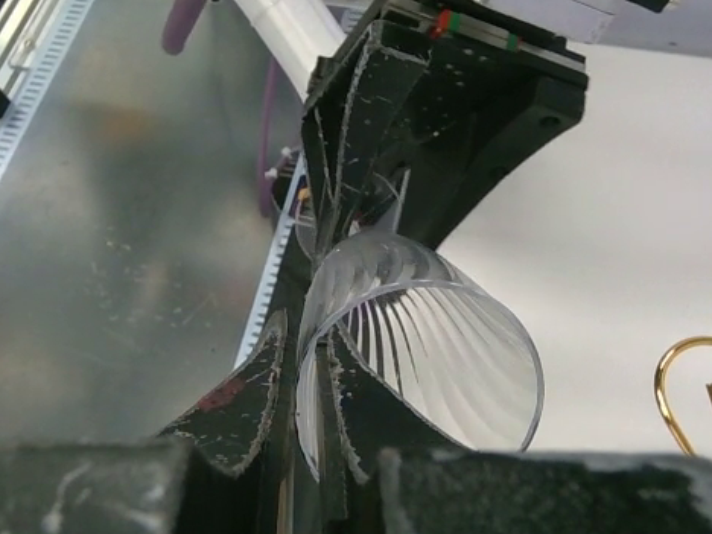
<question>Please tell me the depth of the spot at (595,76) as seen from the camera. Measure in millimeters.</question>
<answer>685</answer>
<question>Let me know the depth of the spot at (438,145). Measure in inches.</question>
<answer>10.1</answer>
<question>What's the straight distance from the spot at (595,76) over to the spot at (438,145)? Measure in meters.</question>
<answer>0.517</answer>
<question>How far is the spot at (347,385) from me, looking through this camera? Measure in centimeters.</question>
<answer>9.7</answer>
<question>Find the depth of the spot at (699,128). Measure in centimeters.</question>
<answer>65.3</answer>
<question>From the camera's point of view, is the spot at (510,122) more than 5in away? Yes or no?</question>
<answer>Yes.</answer>
